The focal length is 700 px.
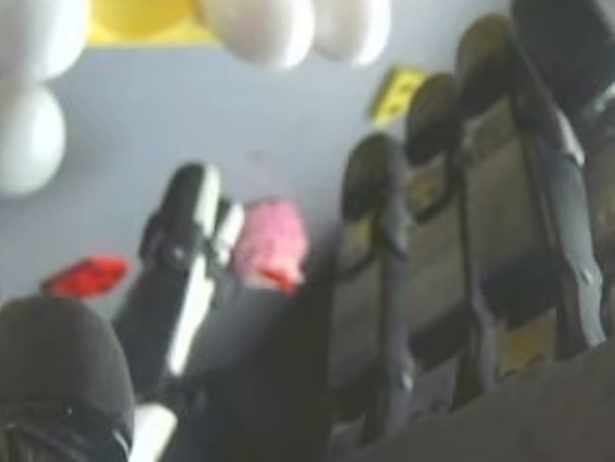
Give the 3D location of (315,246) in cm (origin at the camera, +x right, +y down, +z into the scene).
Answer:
(0.7, 1.4, 63.0)

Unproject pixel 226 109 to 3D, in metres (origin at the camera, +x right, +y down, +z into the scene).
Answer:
(-0.043, -0.065, 0.391)

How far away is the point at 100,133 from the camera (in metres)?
0.361

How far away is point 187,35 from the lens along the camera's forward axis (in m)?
0.281

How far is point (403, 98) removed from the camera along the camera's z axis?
45.5 cm

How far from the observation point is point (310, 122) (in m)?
0.444

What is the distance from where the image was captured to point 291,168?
48.4 cm

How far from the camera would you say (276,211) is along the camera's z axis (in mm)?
508

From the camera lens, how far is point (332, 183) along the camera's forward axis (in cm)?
53.6

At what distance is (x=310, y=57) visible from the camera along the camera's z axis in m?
0.386

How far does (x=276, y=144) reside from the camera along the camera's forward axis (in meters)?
0.447

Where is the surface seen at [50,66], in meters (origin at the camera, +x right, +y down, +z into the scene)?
(-0.076, -0.049, 0.224)
